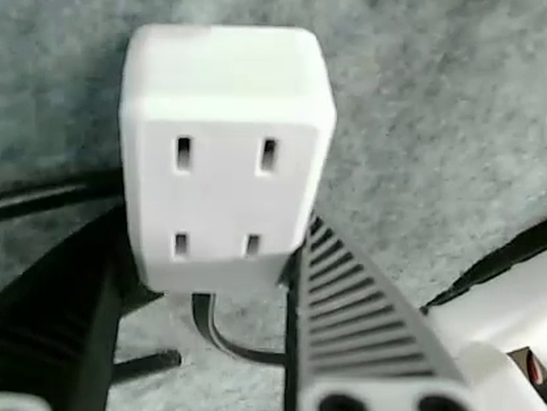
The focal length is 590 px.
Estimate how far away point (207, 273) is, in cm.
11.3
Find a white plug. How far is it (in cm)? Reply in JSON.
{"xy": [230, 112], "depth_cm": 8.4}
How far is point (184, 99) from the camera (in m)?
0.084
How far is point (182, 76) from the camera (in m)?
0.086
